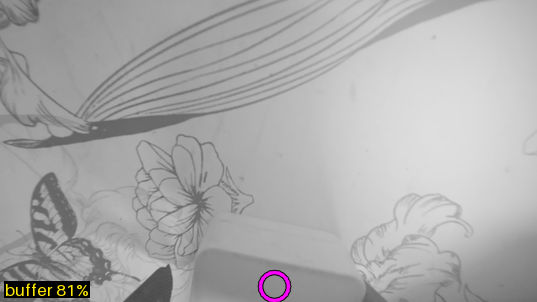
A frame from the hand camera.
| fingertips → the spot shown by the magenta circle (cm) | 3 |
